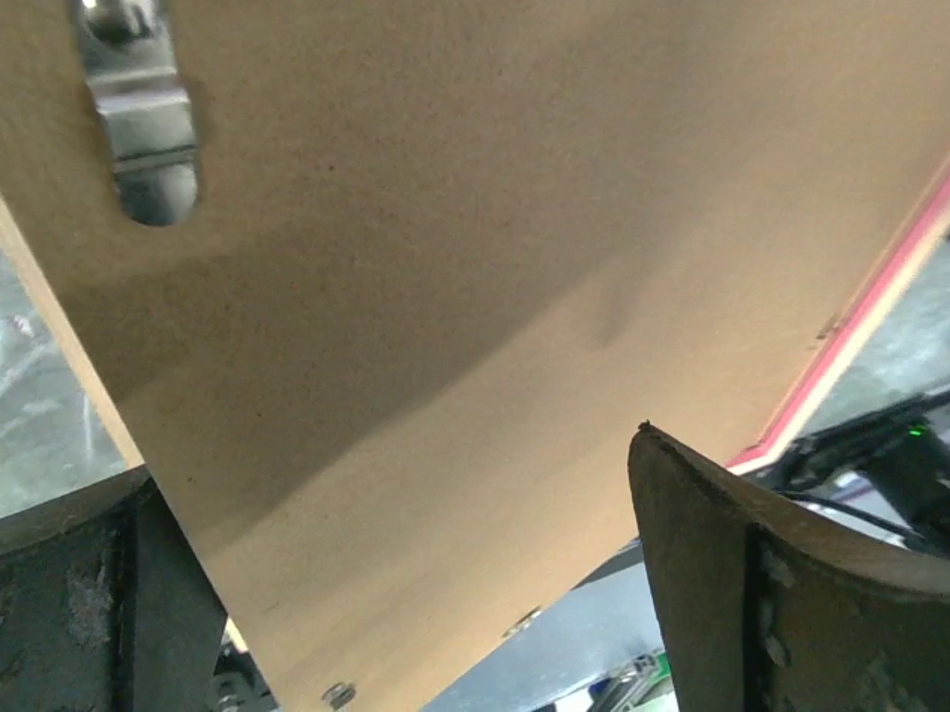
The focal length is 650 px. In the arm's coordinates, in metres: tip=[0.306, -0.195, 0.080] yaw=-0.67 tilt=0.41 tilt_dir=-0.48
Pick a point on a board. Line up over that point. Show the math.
Board: at (578, 208)
Where the gripper would land: (361, 254)
Error right in the image: about 0.033 m
Error up in the image: about 0.047 m
Image right, in the arm's axes = (cos(yaw), sin(yaw)) = (cos(-0.67), sin(-0.67)) = (0.784, -0.621)
Image up, in the arm's axes = (-sin(yaw), cos(yaw)) = (0.621, 0.784)
Move = error right * image right + error up * image up = 0.033 * (0.784, -0.621) + 0.047 * (0.621, 0.784) = (0.055, 0.016) m
Target = tip + move = (0.306, -0.195) + (0.055, 0.016) = (0.361, -0.179) m
Distance to move = sqrt(0.055^2 + 0.016^2) = 0.057 m
Lined up before the move (within 0.02 m)? 0.057 >= 0.02, so no
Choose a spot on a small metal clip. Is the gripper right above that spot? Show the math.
Small metal clip: at (122, 27)
Where the gripper would land: (361, 254)
Error right in the image: about -0.036 m
Error up in the image: about 0.098 m
Image right, in the arm's axes = (cos(yaw), sin(yaw)) = (cos(-0.67), sin(-0.67)) = (0.784, -0.621)
Image up, in the arm's axes = (-sin(yaw), cos(yaw)) = (0.621, 0.784)
Move = error right * image right + error up * image up = -0.036 * (0.784, -0.621) + 0.098 * (0.621, 0.784) = (0.033, 0.099) m
Target = tip + move = (0.306, -0.195) + (0.033, 0.099) = (0.339, -0.096) m
Distance to move = sqrt(0.033^2 + 0.099^2) = 0.104 m
Lined up (within 0.02 m)? 0.104 >= 0.02, so no
